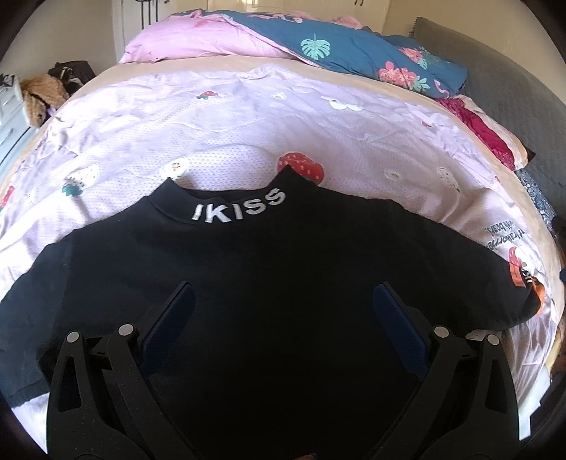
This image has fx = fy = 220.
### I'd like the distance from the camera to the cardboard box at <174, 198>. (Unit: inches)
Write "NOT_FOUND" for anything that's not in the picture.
NOT_FOUND

### Where in the image can you see a blue floral duvet? Write "NOT_FOUND" for anything that's not in the picture.
<354, 50>

### Of the spot at pixel <295, 365> and the spot at pixel <349, 59>, which has the smaller depth?
The spot at pixel <295, 365>

### is there a lilac strawberry-print sheet here
Write 1 for yes and 0 for no.
1

